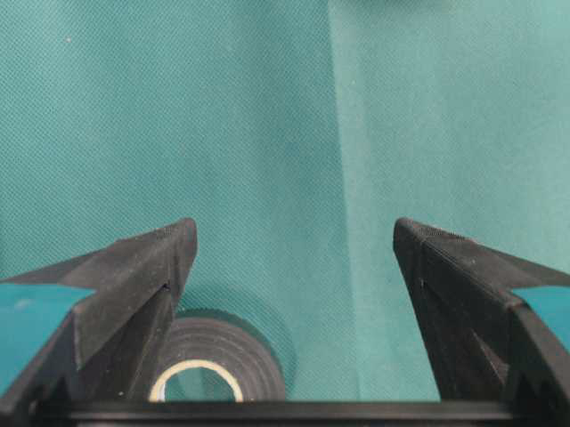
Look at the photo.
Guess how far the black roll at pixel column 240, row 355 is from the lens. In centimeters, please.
about 21.7 centimeters
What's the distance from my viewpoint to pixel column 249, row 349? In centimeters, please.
about 21.8 centimeters
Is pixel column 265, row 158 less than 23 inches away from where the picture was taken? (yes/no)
yes
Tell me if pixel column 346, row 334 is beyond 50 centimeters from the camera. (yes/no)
no
